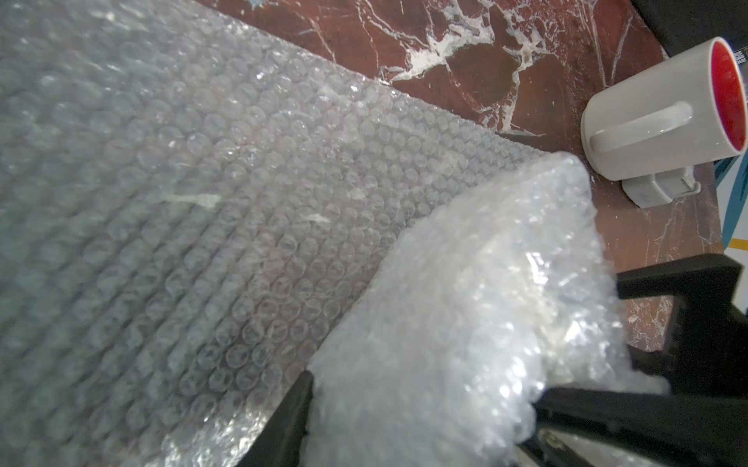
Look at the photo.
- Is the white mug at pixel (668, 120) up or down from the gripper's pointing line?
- up
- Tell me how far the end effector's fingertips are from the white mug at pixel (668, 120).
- 261 mm
